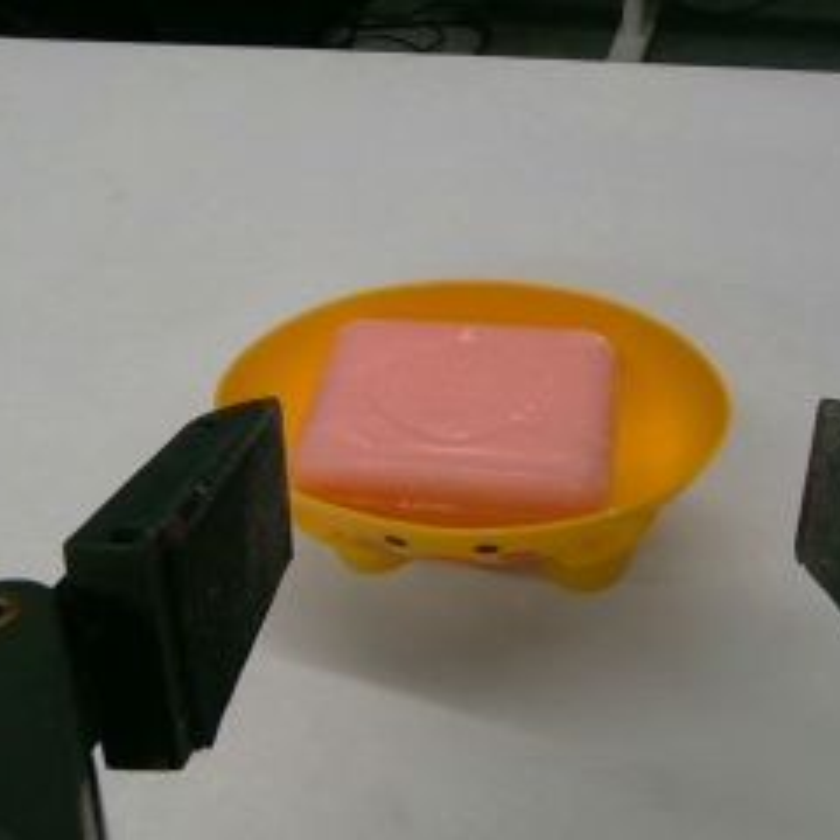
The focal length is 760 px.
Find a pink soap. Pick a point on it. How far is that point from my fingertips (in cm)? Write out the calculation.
Where the fingertips would meet: pixel (542, 463), depth ≈ 11.2 cm
Pink soap: pixel (453, 435), depth ≈ 18.0 cm
Ahead = object depth − fingertip depth = 18.0 − 11.2 = 6.8 cm
Right of the fingertips ≈ -1.6 cm
Down from the fingertips ≈ -0.3 cm
Total distance = √(ahead² + right² + down²) = √(6.8² + (-1.6)² + (-0.3)²) = 7.0 cm
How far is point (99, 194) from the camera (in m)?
0.344
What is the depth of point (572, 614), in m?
0.209
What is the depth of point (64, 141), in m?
0.371
